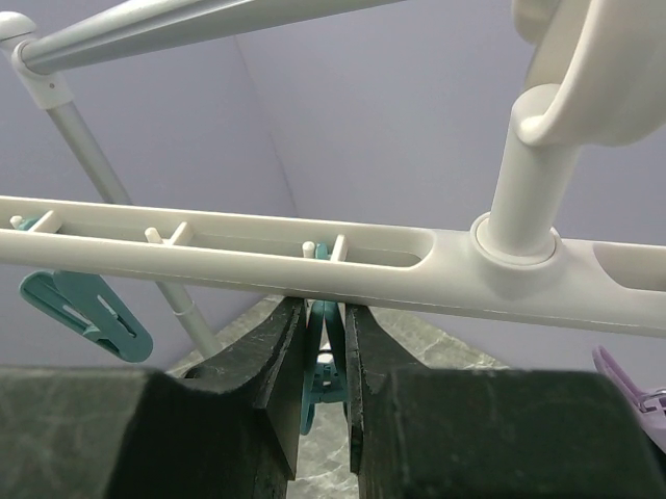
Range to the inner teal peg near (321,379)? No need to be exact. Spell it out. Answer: Five inches
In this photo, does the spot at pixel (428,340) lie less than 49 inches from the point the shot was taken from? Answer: Yes
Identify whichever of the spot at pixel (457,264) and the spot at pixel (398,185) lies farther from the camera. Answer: The spot at pixel (398,185)
